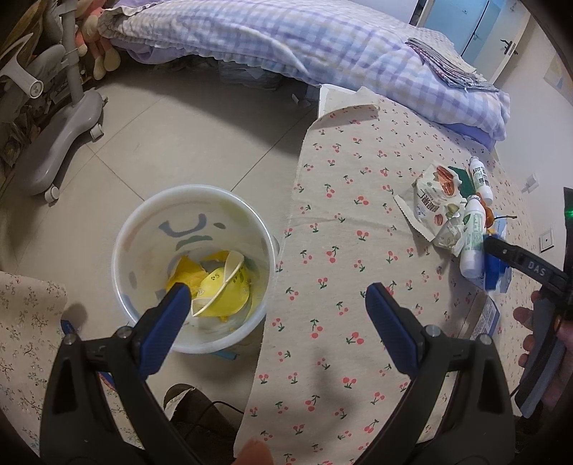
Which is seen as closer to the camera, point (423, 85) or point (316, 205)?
point (316, 205)

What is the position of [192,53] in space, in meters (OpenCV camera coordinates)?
(-0.310, -0.627, 0.577)

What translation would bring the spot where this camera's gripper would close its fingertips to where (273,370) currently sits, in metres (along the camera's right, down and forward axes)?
(-0.004, 0.102, 0.045)

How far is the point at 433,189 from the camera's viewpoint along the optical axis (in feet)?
0.734

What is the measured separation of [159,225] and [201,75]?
95.5 cm

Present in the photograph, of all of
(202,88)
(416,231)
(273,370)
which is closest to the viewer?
(273,370)

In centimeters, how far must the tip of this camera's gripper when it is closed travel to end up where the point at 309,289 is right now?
8.8

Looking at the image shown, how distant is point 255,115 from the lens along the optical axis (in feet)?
2.442

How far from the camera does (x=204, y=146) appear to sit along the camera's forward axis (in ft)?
2.164

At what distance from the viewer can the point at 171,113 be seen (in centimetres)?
71.4

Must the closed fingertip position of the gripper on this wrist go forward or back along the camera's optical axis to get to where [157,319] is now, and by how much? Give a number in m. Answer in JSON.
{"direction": "back", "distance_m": 0.057}

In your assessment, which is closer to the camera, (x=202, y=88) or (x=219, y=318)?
(x=219, y=318)

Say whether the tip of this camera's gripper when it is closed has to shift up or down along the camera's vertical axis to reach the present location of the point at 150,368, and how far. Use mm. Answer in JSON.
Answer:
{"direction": "down", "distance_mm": 18}

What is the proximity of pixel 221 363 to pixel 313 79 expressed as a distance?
720 mm

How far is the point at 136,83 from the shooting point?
0.812m

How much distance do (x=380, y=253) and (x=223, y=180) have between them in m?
0.502

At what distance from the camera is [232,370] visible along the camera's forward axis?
418 millimetres

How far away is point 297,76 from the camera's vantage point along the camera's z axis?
494 millimetres

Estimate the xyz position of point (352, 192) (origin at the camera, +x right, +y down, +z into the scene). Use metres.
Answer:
(0.092, -0.040, 0.258)

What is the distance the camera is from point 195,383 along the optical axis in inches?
15.31

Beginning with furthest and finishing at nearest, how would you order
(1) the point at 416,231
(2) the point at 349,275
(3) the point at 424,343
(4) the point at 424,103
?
(4) the point at 424,103, (1) the point at 416,231, (2) the point at 349,275, (3) the point at 424,343

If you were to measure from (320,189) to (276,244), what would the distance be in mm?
85

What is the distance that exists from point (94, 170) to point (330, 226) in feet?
2.703

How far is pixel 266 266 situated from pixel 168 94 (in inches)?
37.50

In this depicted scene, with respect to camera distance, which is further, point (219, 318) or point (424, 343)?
point (219, 318)

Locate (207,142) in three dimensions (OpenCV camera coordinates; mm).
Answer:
(-233, -275, 668)

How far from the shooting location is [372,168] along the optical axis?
274 millimetres
